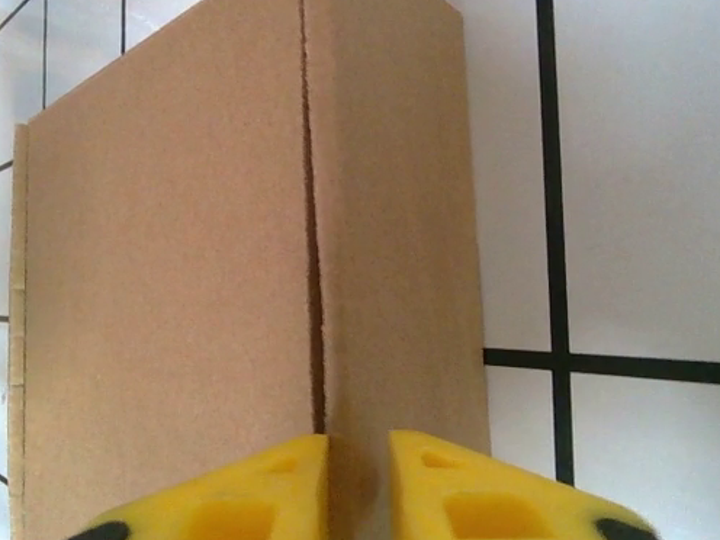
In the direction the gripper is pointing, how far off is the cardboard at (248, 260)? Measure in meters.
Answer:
Around 0.030 meters to go.
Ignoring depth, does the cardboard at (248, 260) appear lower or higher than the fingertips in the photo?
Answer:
In the photo, the cardboard at (248, 260) appears higher than the fingertips.
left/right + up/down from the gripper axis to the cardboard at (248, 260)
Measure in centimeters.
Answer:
The gripper should go 2.1 centimeters left and 2.2 centimeters up.
